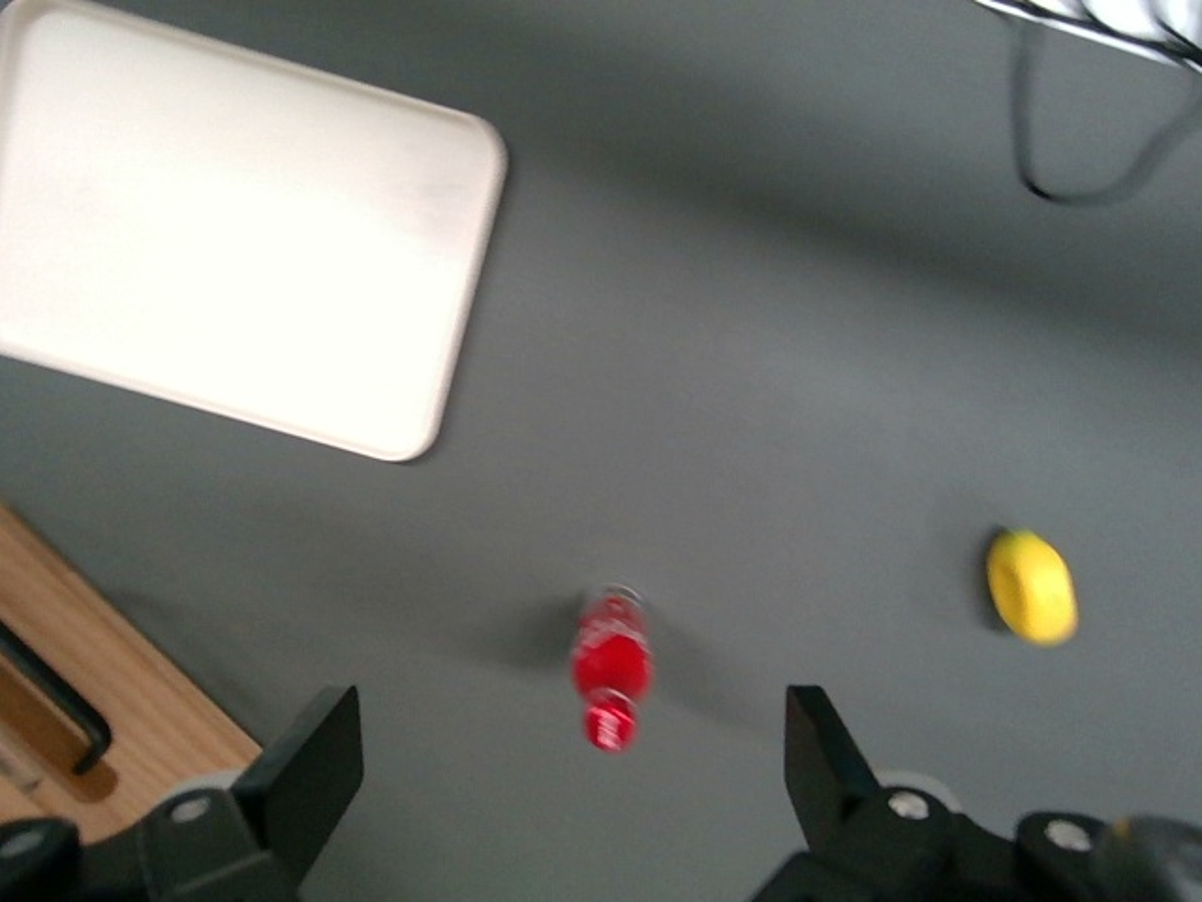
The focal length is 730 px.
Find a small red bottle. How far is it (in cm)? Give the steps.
Pixel: (611, 653)
Edges: (572, 676), (650, 663)
Apparent size = √((650 - 572)² + (676 - 663)²) = 79 px
Physical size ≈ 5.3 cm
Distance from the camera = focal length × physical size / apparent size = 730 × 5.3 / 79 = 49.0 cm
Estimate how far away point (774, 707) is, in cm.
60.3
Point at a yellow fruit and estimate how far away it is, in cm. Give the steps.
Pixel: (1033, 592)
Edges: (1020, 533), (1042, 643)
Apparent size = √((1042 - 1020)² + (643 - 533)²) = 112 px
Physical size ≈ 8.6 cm
Distance from the camera = focal length × physical size / apparent size = 730 × 8.6 / 112 = 56.1 cm
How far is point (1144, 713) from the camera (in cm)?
60.5
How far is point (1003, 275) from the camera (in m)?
0.56
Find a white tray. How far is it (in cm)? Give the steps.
Pixel: (245, 233)
Edges: (170, 398), (265, 57)
Apparent size = √((265 - 170)² + (398 - 57)²) = 354 px
Physical size ≈ 27.2 cm
Distance from the camera = focal length × physical size / apparent size = 730 × 27.2 / 354 = 56.1 cm
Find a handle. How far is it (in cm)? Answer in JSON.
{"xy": [14, 649], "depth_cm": 49.0}
